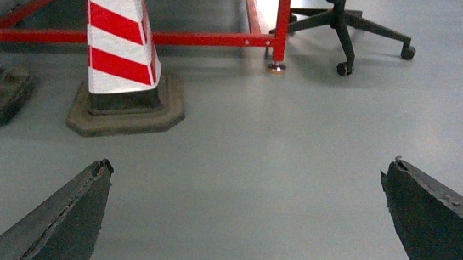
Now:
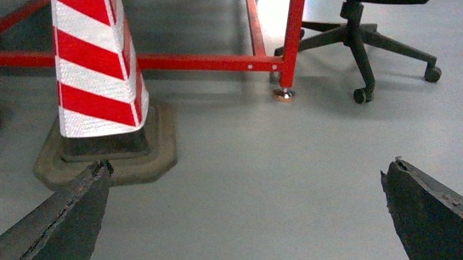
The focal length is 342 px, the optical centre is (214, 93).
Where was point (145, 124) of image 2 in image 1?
[158, 85]
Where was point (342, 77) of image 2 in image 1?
[328, 55]
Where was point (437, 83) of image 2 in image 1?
[411, 61]
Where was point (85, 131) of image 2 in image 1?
[110, 88]
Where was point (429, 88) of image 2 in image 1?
[404, 65]
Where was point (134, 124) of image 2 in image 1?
[150, 83]
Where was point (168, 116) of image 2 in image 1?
[177, 83]
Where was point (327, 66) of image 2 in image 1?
[316, 47]
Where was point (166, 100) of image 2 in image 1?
[175, 72]
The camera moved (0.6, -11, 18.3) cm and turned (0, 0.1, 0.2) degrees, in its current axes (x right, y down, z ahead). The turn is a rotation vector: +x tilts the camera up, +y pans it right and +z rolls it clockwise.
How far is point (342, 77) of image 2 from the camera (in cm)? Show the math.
In image 1: (328, 55)
Lens distortion: small
With the camera's turn undone = (328, 55) rotated by (0, -0.1, -0.2) degrees = (327, 55)
Shift in y = 55 - 77 = -22 px
Pixels from centre = 55 - 93 = -38 px
Depth = (focal length · move down - pixels from centre · move ahead) / shift = (342 · (-11) - (-38) · 18.3) / (-22) = (-3762 - (-695.4)) / (-22) = -3066.6 / (-22) = 139.4 cm
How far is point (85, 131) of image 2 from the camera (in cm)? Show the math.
In image 1: (110, 88)
Lens distortion: small
With the camera's turn undone = (110, 88) rotated by (0, -0.1, -0.2) degrees = (109, 88)
Shift in y = 88 - 131 = -43 px
Pixels from centre = 88 - 93 = -5 px
Depth = (focal length · move down - pixels from centre · move ahead) / shift = (342 · (-11) - (-5) · 18.3) / (-43) = (-3762 - (-91.5)) / (-43) = -3670.5 / (-43) = 85.4 cm
